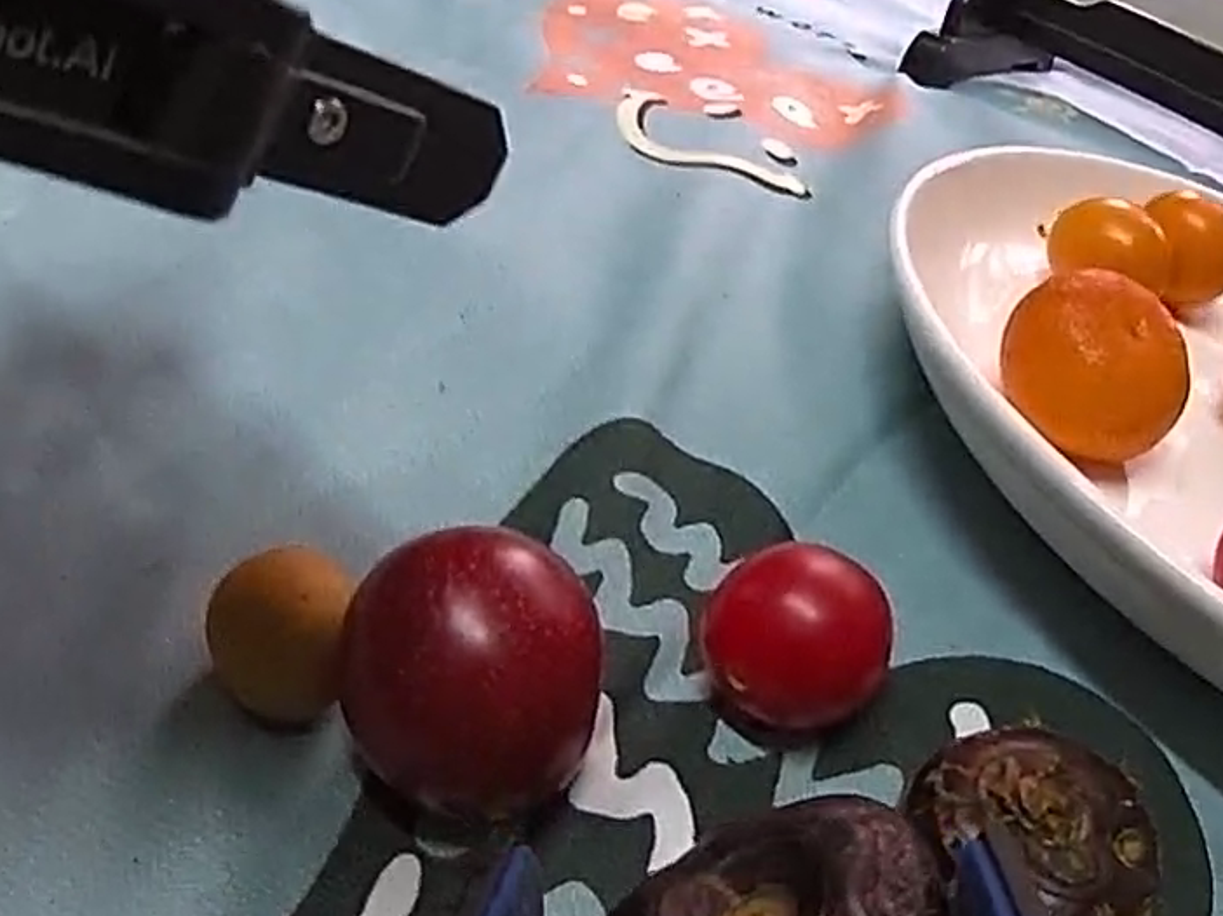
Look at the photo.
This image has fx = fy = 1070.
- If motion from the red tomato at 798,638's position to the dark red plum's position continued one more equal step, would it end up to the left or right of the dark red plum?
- left
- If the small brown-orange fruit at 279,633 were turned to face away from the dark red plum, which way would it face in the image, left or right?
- left
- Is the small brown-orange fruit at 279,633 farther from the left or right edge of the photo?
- right
